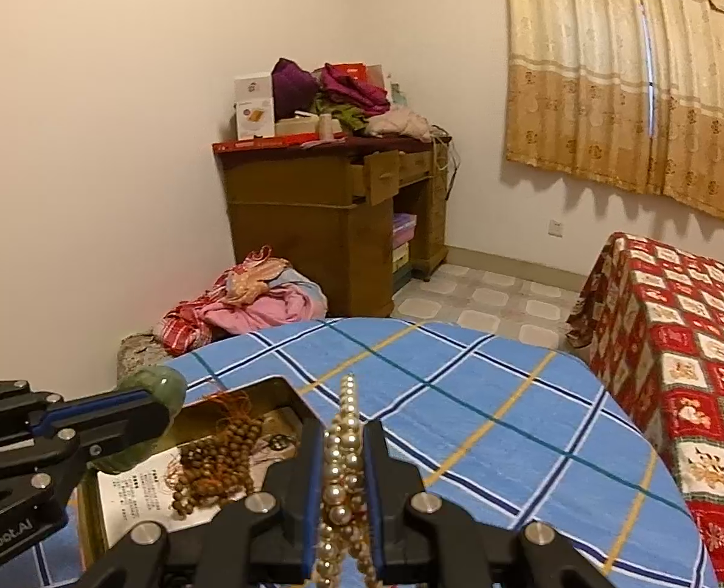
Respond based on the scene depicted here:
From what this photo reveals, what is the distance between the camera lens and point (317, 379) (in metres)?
0.371

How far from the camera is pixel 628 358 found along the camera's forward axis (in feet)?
1.960

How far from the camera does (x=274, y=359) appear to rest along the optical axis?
39.8 cm

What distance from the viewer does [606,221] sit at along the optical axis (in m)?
1.740

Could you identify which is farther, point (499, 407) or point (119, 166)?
point (119, 166)

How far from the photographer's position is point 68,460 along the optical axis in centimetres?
8.7

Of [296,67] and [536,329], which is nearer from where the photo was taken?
[296,67]

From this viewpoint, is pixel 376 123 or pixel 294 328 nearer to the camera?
pixel 294 328

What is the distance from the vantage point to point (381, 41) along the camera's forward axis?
1894mm

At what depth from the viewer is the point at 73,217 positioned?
0.853 m

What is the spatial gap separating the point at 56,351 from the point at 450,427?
116.3 cm

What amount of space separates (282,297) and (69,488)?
1189 mm

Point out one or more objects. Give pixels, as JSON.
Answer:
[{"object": "pearl necklace", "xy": [342, 529]}]

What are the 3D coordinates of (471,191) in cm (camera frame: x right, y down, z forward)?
(64.4, -61.0, 208.5)

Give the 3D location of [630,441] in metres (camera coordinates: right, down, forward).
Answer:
(0.254, 0.126, 0.261)

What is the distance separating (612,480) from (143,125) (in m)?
1.394

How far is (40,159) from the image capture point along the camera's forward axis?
2.319 feet

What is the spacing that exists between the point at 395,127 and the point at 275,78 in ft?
1.717
